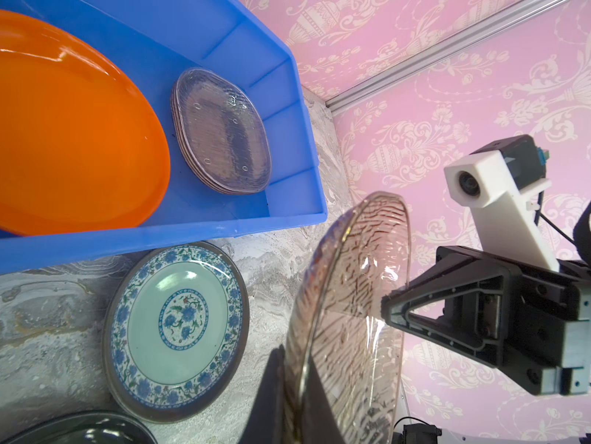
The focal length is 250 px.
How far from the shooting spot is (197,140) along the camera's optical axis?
28.0 centimetres

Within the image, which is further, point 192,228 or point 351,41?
point 351,41

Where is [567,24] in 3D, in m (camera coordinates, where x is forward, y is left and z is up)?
(0.536, -0.585, 0.398)

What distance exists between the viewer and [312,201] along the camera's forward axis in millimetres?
353

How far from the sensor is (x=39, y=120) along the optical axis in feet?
0.56

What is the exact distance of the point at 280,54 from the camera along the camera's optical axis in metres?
0.35

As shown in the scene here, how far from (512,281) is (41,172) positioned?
0.32 metres

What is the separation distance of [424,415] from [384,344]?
2.721 feet

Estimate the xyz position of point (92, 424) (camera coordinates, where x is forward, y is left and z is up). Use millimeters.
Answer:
(168, 137, -128)

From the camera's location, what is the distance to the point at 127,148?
22.1 centimetres

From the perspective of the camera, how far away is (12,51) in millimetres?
160

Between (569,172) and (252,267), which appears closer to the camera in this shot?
(252,267)

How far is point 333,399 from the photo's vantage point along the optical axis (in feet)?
0.48

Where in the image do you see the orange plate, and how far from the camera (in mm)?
(36, 123), 170 mm

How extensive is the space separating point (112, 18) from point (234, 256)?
10.58 inches

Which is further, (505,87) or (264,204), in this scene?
(505,87)

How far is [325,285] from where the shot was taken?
7.9cm

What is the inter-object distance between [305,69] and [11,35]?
0.54 metres
